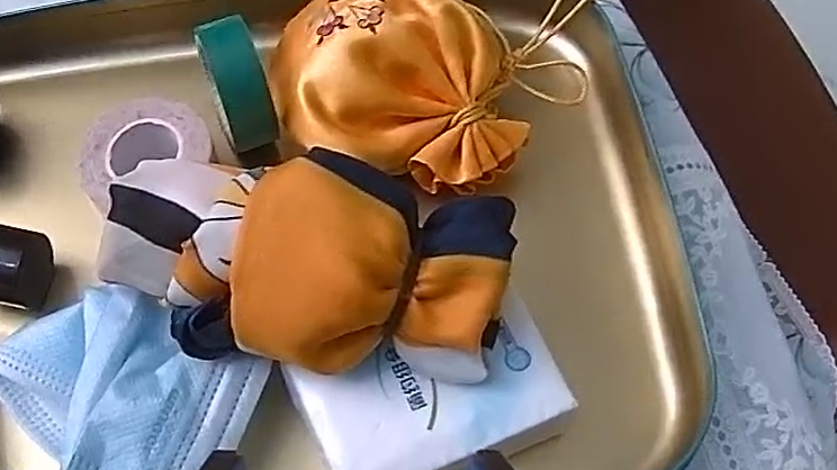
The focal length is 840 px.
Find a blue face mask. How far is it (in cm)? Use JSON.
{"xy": [99, 387], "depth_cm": 24.1}
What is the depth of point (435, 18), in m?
0.283
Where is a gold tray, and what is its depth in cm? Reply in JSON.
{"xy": [600, 250], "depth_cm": 29.4}
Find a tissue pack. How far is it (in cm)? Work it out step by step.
Location: (393, 433)
Edge pixels: (319, 444), (544, 346)
Size in pixels = √((544 − 319)² + (444 − 346)²) = 245 px
Real size ≈ 7.4 cm
Depth = focal length × real size ÷ size in pixels = 840 × 7.4 ÷ 245 = 25.4 cm
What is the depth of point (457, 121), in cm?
28.4
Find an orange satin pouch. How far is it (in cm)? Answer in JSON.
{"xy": [393, 72], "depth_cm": 28.1}
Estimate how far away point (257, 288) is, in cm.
22.2
